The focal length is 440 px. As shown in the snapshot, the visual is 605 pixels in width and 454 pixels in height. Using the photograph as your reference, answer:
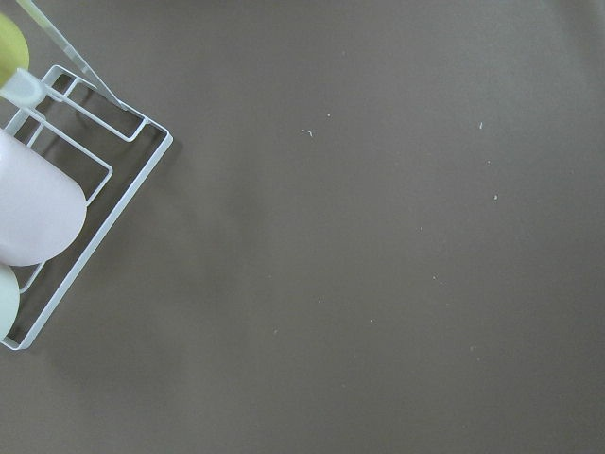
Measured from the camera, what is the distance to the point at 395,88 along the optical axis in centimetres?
42.2

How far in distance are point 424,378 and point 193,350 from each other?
0.655 ft

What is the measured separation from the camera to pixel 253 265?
39.0 centimetres

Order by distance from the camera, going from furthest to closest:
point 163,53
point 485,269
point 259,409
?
point 163,53, point 485,269, point 259,409

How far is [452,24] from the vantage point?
43.5 centimetres

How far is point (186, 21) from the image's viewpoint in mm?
429

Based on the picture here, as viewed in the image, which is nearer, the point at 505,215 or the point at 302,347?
the point at 302,347

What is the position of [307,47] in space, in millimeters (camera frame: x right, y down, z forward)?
(5, -177, 427)

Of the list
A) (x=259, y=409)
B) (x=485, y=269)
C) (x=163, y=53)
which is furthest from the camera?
(x=163, y=53)

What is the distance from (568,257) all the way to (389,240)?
0.163 metres

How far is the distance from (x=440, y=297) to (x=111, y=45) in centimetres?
38.8

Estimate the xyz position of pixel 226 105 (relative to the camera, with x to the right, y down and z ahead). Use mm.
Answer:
(-72, -117, 415)

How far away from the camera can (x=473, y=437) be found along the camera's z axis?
0.369 m

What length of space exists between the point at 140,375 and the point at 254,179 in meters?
0.196

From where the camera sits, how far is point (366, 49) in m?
0.428

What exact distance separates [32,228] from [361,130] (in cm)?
28.0

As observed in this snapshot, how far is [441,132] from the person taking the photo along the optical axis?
1.363 feet

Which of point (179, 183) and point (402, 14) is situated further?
point (402, 14)

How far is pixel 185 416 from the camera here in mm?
367

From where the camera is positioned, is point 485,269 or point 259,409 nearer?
point 259,409

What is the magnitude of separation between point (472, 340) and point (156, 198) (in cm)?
30.7

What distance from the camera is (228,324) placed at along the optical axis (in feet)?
1.248

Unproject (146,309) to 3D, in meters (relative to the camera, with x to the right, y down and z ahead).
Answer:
(-0.136, 0.069, 0.381)
